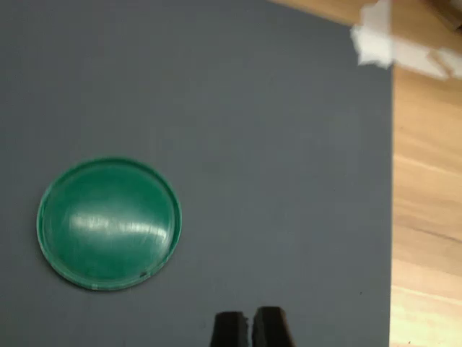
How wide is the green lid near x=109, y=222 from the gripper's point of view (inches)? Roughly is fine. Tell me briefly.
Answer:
The real-world width of the green lid near x=109, y=222 is close to 3 in.
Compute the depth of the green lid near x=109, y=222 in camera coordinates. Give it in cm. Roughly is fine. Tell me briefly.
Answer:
The distance between the lens and the green lid near x=109, y=222 is 28 cm.
